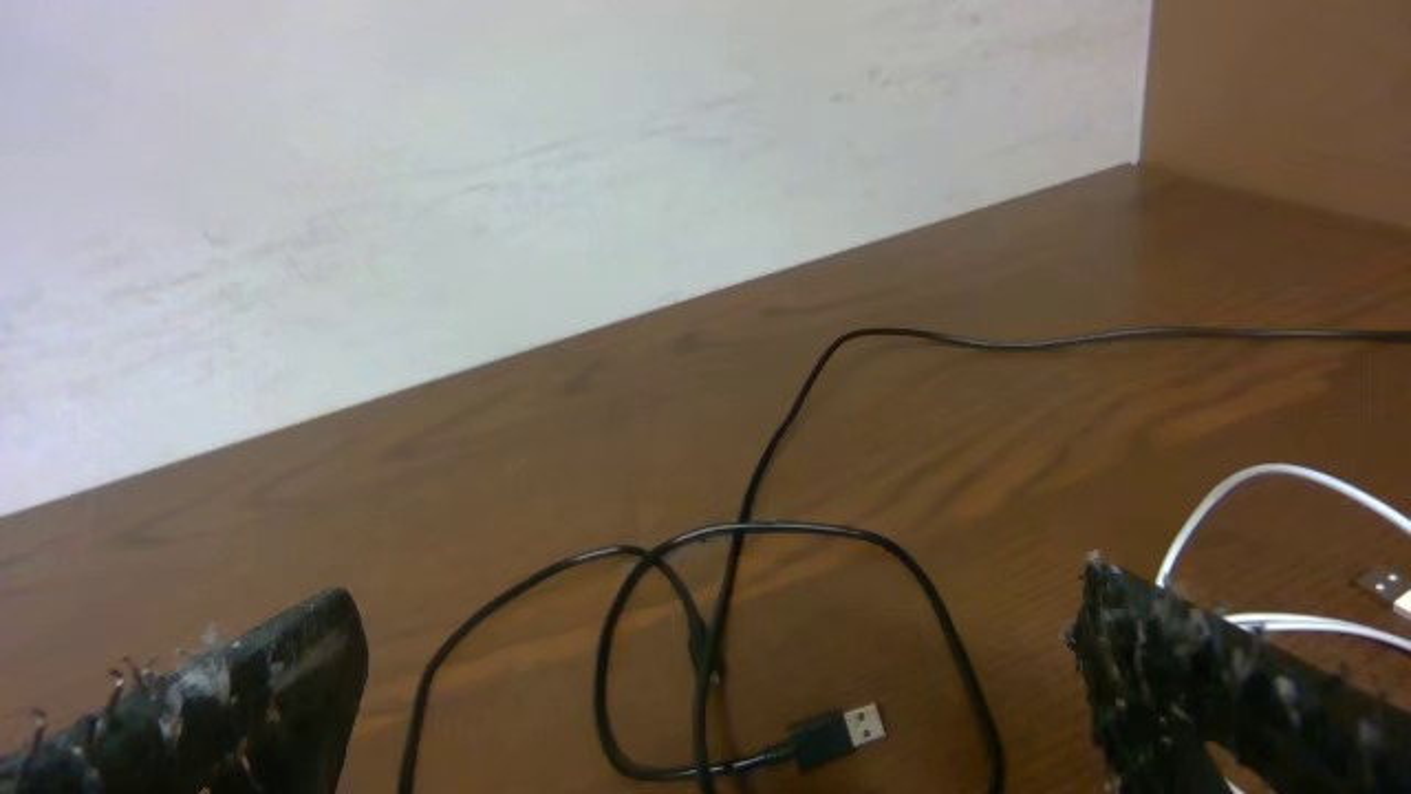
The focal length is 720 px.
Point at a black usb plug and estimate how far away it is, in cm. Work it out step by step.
Position in the image: (825, 737)
Edge pixels: (791, 752), (881, 716)
Size in pixels = √((881 − 791)² + (752 − 716)²) = 97 px
Actual size ≈ 3.5 cm
Depth = focal length × actual size ÷ size in pixels = 720 × 3.5 ÷ 97 = 26.0 cm
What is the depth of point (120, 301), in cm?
51.9
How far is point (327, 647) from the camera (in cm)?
8.8
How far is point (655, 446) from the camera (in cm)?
44.7
